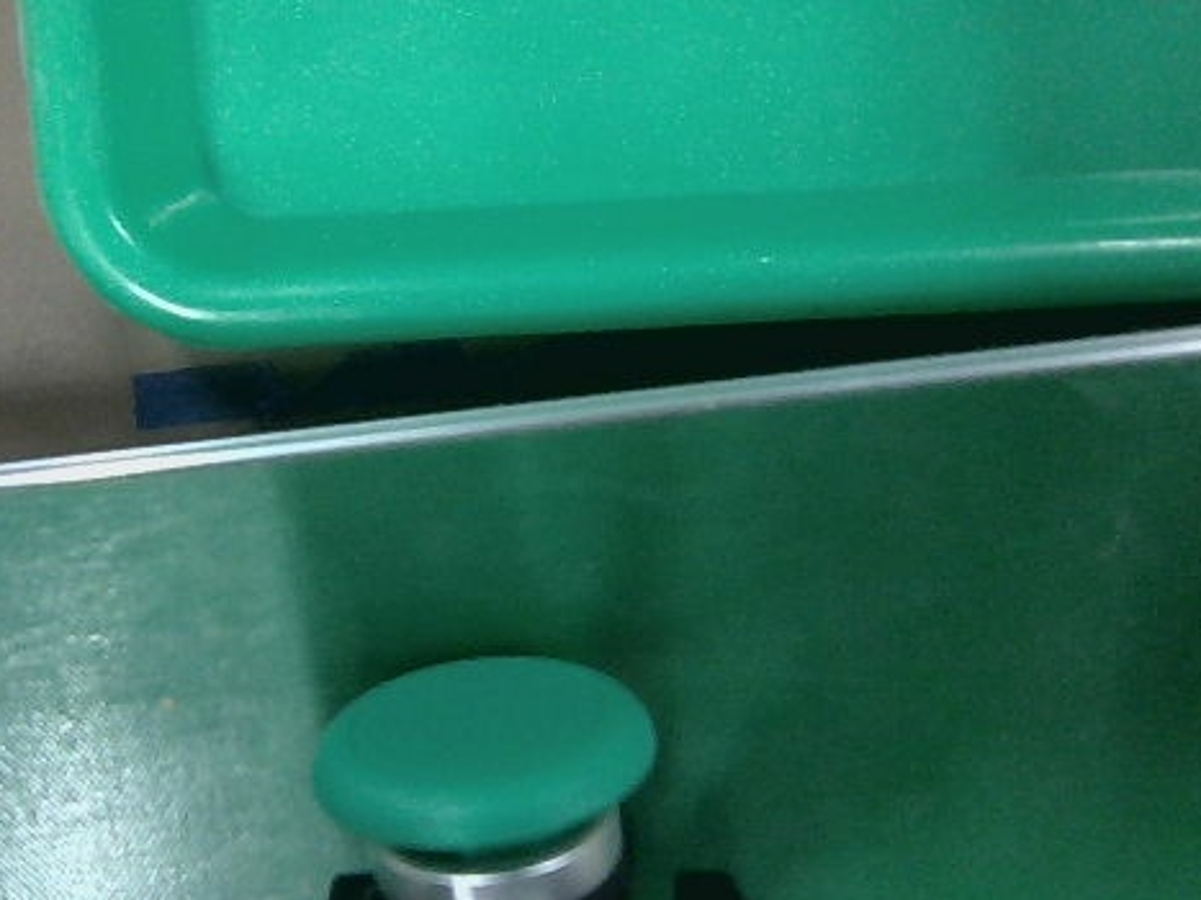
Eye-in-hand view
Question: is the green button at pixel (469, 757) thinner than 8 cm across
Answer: Yep

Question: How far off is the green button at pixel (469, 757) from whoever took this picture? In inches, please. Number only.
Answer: 5.3

